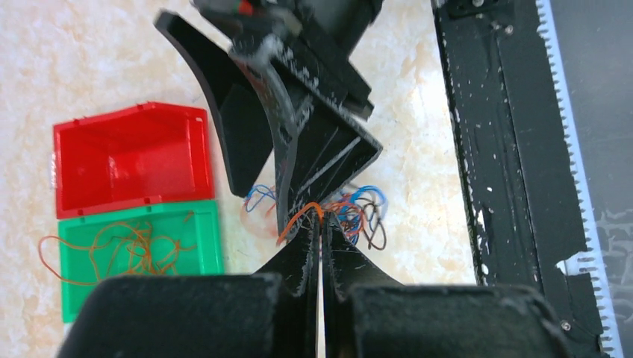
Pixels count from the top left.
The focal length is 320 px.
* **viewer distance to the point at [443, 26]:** 0.410 m
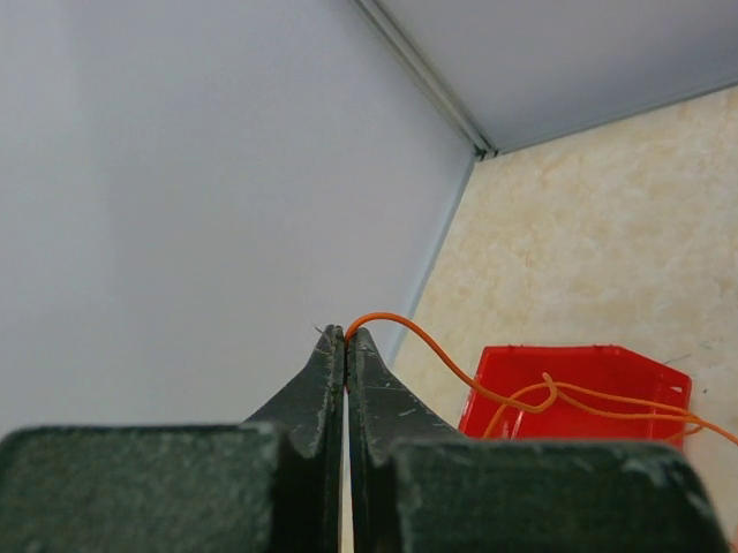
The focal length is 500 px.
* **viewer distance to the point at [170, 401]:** 0.563 m
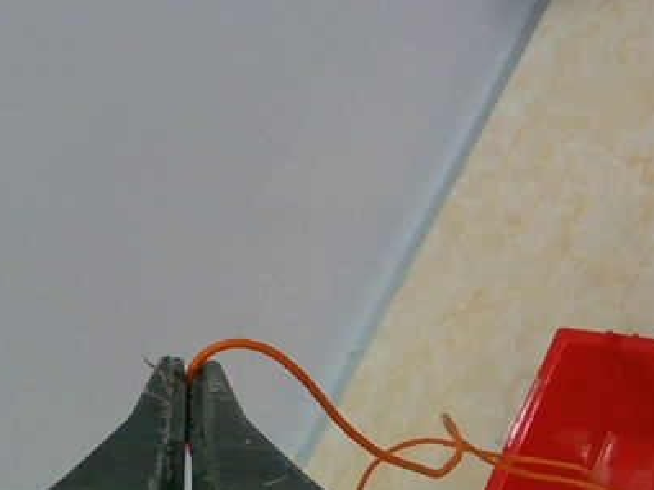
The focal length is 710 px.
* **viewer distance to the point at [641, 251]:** 0.545 m
